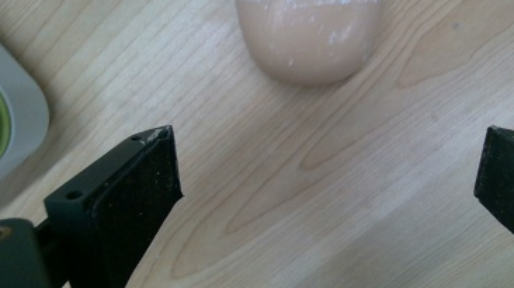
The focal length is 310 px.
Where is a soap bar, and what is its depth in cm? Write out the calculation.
Location: (311, 20)
Edge pixels: (240, 24), (379, 24)
Apparent span = 379 − 240 = 139 px
Real span ≈ 5.3 cm
Depth = focal length × real span / apparent span = 310 × 5.3 / 139 = 11.8 cm
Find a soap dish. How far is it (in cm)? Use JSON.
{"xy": [14, 125], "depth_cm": 11.5}
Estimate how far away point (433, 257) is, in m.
0.154
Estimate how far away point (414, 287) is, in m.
0.157
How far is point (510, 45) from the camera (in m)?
0.135
